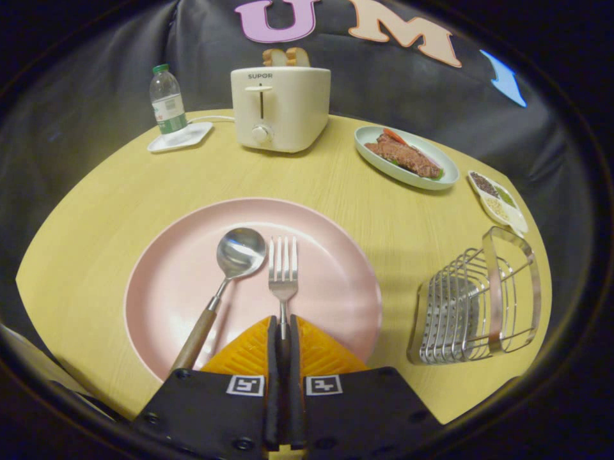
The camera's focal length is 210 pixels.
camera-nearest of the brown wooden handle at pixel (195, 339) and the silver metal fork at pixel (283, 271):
The brown wooden handle
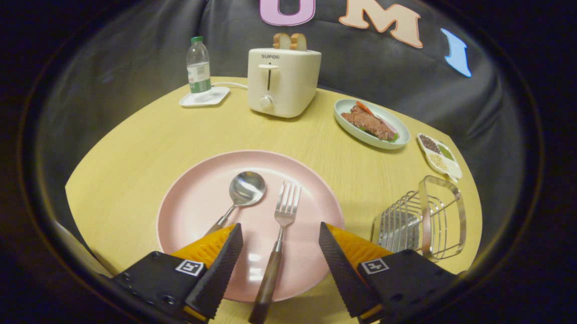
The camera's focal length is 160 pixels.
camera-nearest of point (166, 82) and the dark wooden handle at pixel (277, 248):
The dark wooden handle at pixel (277, 248)
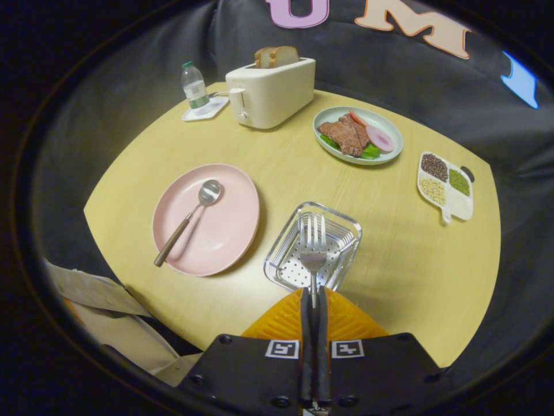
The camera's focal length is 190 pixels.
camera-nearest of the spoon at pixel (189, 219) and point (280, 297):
Point (280, 297)
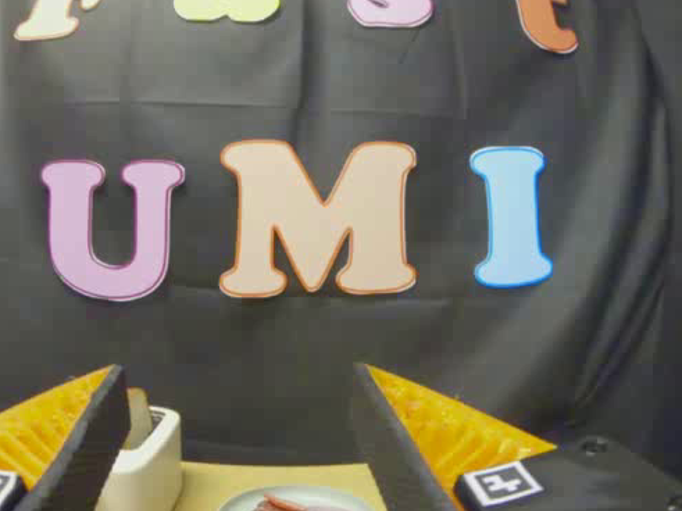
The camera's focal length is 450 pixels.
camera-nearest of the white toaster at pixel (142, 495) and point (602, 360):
The white toaster at pixel (142, 495)
